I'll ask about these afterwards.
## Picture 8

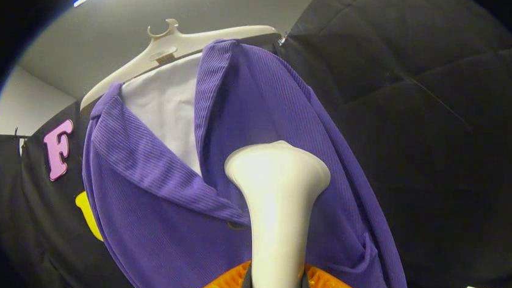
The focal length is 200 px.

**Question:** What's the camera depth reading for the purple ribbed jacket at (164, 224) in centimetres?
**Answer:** 16.5

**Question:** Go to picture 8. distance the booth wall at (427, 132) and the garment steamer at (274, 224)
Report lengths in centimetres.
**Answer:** 55.8

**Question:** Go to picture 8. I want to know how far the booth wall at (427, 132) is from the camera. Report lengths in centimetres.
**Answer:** 40.6

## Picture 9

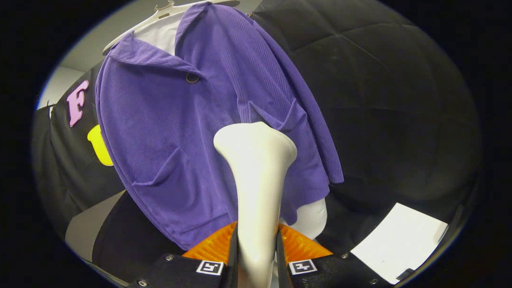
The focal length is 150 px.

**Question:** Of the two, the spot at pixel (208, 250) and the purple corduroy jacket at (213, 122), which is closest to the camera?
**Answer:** spot at pixel (208, 250)

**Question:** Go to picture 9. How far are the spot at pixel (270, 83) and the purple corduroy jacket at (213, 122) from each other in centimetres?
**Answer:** 8.9

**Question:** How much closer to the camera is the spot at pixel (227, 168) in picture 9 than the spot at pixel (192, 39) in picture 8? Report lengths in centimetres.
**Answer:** 4.7

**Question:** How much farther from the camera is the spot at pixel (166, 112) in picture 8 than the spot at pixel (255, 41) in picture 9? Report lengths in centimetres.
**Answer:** 3.8

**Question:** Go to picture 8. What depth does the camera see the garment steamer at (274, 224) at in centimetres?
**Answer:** 10.8

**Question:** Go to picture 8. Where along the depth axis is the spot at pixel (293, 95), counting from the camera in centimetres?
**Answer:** 17.8

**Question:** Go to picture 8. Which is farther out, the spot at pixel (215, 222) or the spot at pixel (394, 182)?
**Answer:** spot at pixel (394, 182)

